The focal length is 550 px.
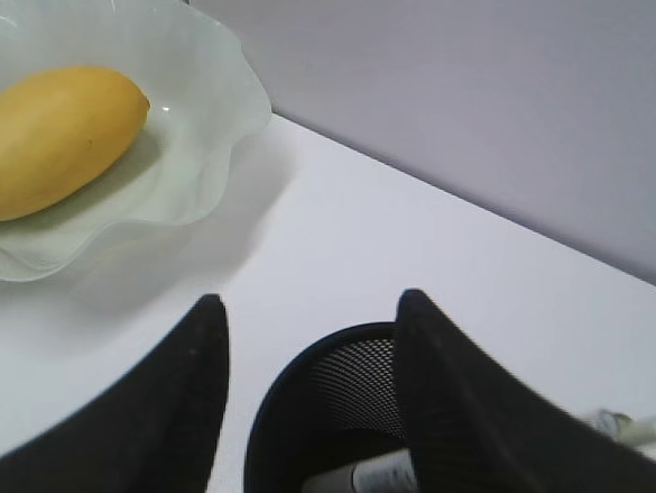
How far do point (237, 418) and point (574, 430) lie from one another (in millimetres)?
185

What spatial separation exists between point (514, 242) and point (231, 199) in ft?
0.52

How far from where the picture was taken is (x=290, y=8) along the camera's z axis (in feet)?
0.97

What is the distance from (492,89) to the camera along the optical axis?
0.872ft

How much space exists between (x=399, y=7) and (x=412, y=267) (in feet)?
0.42

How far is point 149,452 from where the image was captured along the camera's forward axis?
0.221 ft

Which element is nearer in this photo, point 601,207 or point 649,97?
point 649,97

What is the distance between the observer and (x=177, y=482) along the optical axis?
81 millimetres

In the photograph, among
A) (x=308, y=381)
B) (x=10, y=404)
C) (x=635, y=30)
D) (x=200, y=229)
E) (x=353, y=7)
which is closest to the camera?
(x=308, y=381)

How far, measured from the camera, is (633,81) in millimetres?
230

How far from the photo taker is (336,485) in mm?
186

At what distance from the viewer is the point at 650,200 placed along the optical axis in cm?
26.6

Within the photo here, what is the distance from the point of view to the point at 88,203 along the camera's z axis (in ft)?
1.00

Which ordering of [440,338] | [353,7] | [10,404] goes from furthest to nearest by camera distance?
[353,7], [10,404], [440,338]

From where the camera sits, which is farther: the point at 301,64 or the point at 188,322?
the point at 301,64

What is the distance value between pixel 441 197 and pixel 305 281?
97mm

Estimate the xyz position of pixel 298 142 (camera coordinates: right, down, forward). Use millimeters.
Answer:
(-18, -65, 339)

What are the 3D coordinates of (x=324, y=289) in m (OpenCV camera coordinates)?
(-0.002, 0.021, 0.278)

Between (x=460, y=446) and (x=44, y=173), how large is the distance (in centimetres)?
26.2

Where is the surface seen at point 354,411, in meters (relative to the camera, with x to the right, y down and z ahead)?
(0.009, 0.055, 0.188)

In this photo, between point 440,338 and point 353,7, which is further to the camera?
point 353,7

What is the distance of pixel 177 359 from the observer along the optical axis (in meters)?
0.09

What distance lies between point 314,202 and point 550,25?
14.6cm
